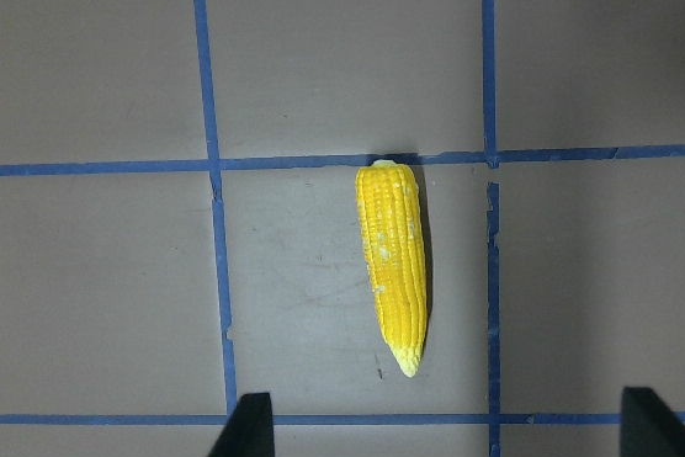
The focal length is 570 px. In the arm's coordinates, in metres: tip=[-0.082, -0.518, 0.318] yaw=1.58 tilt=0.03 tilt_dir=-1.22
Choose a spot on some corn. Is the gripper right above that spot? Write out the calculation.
Corn: pixel (387, 190)
Spot straight below the gripper: (427, 216)
Error right in the picture ≈ -0.032 m
Error up in the picture ≈ 0.029 m
Picture right, in the arm's axes = (cos(yaw), sin(yaw)) = (cos(1.58), sin(1.58)) = (-0.009, 1.000)
Picture up, in the arm's axes = (-sin(yaw), cos(yaw)) = (-1.000, -0.009)
Move = error right * picture right + error up * picture up = -0.032 * (-0.009, 1.000) + 0.029 * (-1.000, -0.009) = (-0.029, -0.032) m
Target = tip + move = (-0.082, -0.518) + (-0.029, -0.032) = (-0.111, -0.550) m
Length of the move = sqrt((-0.029)^2 + (-0.032)^2) = 0.043 m
Lined up (within 0.02 m)? 0.043 >= 0.02, so no
